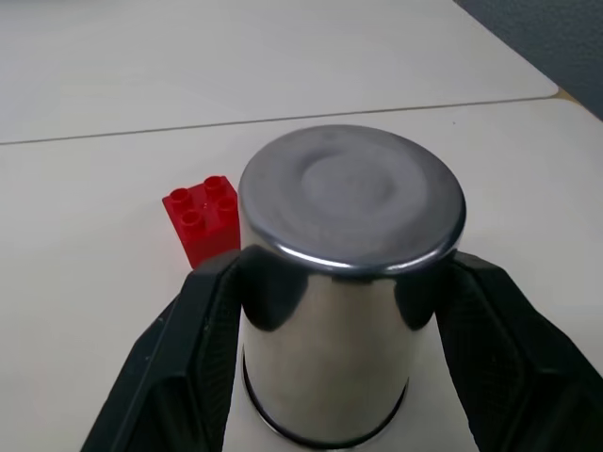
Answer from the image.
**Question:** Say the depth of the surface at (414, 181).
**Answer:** 0.086 meters

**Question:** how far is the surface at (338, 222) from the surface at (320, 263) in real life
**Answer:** 0.011 meters

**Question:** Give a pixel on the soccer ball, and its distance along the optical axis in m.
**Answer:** soccer ball not found

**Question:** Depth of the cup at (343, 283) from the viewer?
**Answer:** 0.070 meters

